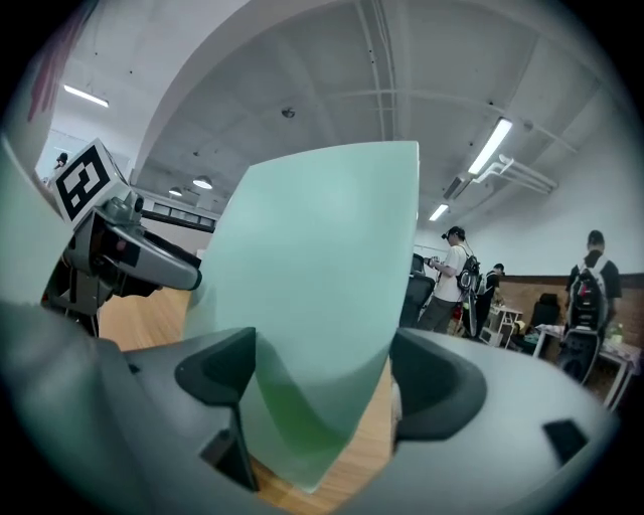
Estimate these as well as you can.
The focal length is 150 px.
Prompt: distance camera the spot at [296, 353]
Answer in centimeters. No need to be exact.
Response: The spot at [296, 353] sits about 8 centimeters away.

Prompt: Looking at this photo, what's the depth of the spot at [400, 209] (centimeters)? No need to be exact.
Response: Approximately 9 centimeters.

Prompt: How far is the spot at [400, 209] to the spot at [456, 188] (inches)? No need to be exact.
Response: About 137 inches.

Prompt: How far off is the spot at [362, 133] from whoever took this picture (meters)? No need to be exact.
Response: Roughly 2.52 meters from the viewpoint.

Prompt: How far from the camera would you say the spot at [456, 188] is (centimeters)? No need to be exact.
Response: Its depth is about 219 centimeters.

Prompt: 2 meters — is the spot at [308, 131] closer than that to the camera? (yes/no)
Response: no

